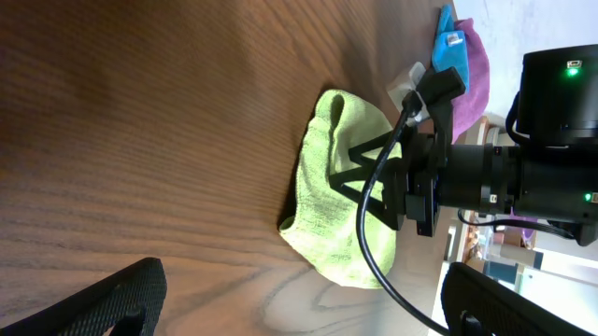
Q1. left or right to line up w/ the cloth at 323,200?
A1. right

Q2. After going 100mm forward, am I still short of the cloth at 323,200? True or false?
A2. true

